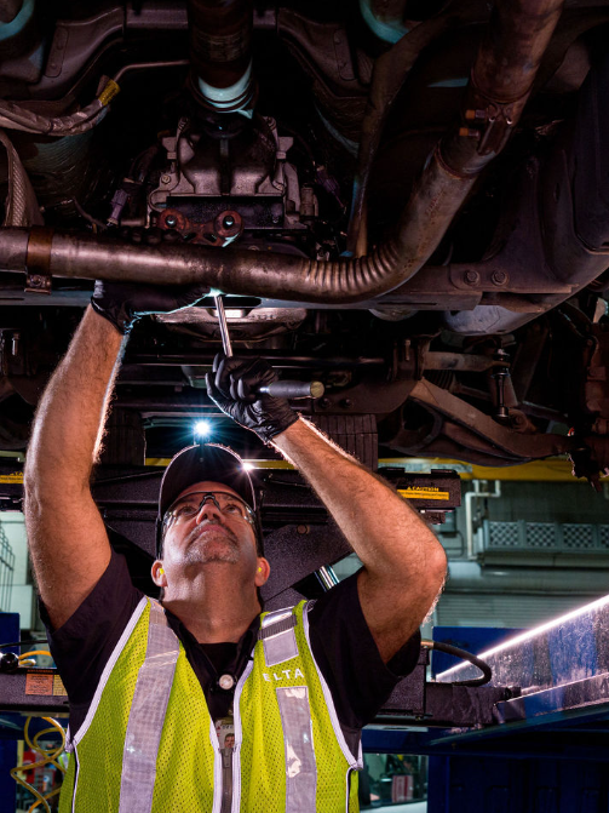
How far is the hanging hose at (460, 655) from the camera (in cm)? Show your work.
Opposite edges: (421, 646), (491, 678)
Actual size ≈ 20.9 cm
Size in the image = √((491 − 421)² + (678 − 646)²) = 77 px
Focal length ≈ 1040 px
Distance from the camera = focal length × actual size / size in the image = 1040 × 20.9 / 77 = 282.3 cm
